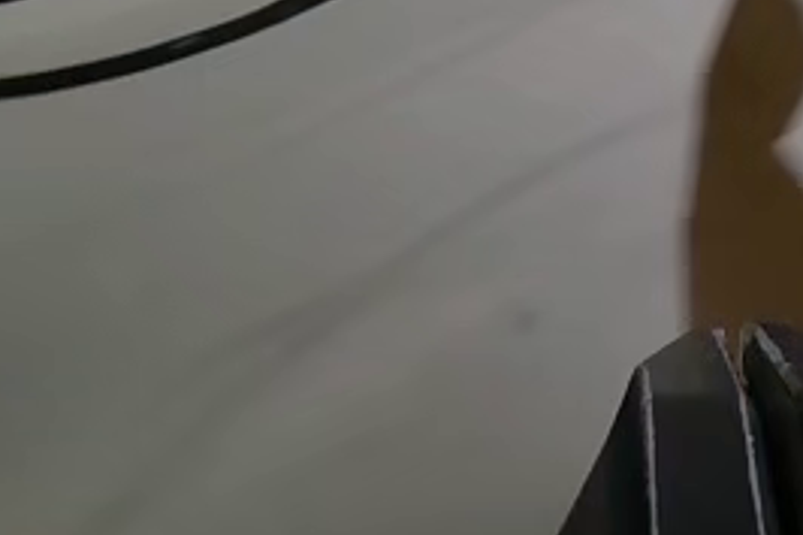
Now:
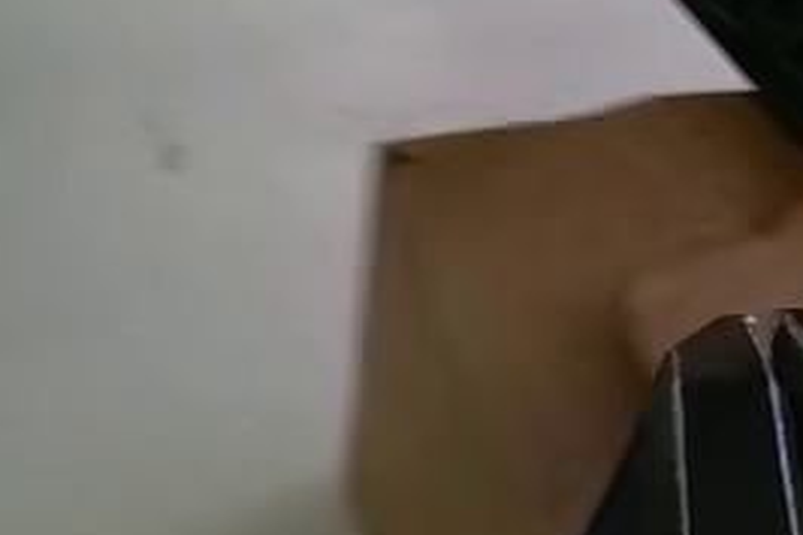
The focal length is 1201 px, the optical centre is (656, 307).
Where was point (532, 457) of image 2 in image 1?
out of view
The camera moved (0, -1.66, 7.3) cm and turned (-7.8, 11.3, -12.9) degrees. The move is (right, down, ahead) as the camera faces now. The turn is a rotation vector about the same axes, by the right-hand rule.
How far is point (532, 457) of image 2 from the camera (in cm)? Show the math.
Same point in image 1: out of view, so can't triangulate
Depth ≈ 10.8 cm
